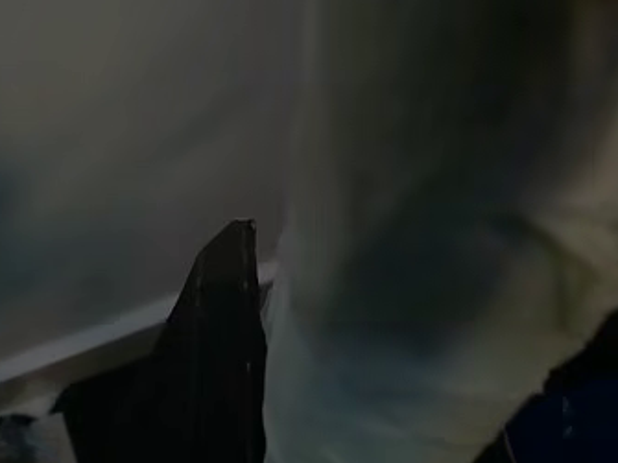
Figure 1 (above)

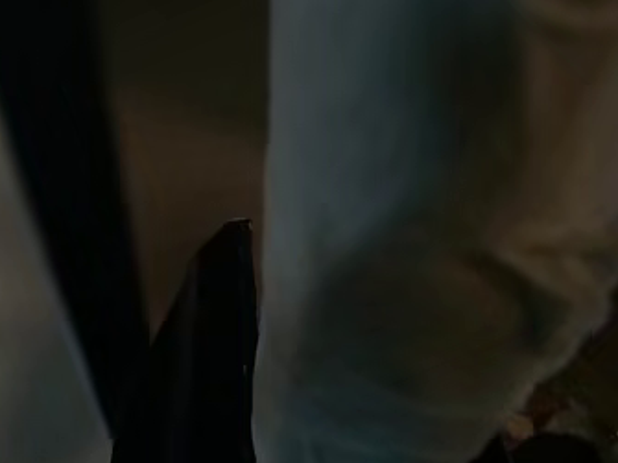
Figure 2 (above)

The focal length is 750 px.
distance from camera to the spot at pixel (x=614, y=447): 86 cm
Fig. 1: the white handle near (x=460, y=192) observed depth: 5 cm
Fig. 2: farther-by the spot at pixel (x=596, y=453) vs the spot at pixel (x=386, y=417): 77 cm
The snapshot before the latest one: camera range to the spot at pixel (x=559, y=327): 6 cm
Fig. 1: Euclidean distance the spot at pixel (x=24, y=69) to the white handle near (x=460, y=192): 35 cm
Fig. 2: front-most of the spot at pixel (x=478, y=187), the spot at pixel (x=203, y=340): the spot at pixel (x=478, y=187)
